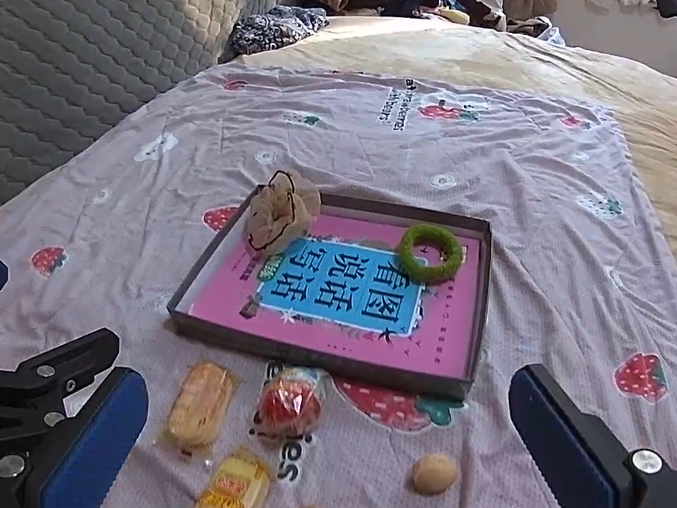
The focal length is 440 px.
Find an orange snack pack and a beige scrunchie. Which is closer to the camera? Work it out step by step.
Orange snack pack: pixel (200, 405), depth ≈ 33.4 cm
Beige scrunchie: pixel (280, 212), depth ≈ 52.7 cm
Compare the depths: 33.4 < 52.7
Closer: orange snack pack
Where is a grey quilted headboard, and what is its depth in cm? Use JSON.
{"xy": [0, 15], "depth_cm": 55.8}
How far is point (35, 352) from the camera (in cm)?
39.5
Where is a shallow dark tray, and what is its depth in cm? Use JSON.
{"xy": [484, 287], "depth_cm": 44.1}
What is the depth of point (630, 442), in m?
0.289
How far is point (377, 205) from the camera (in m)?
0.540
